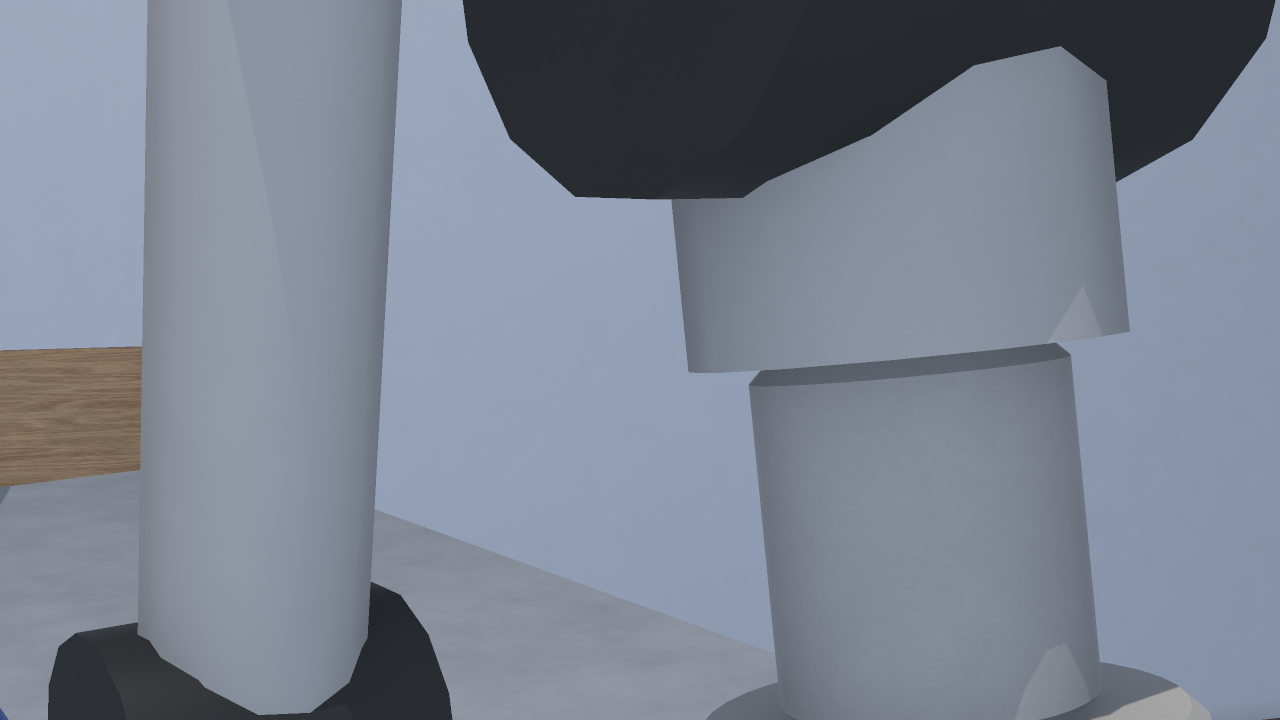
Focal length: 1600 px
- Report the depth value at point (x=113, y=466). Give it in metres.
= 2.03
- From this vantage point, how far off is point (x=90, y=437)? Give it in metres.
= 2.02
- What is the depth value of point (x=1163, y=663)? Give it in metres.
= 3.05
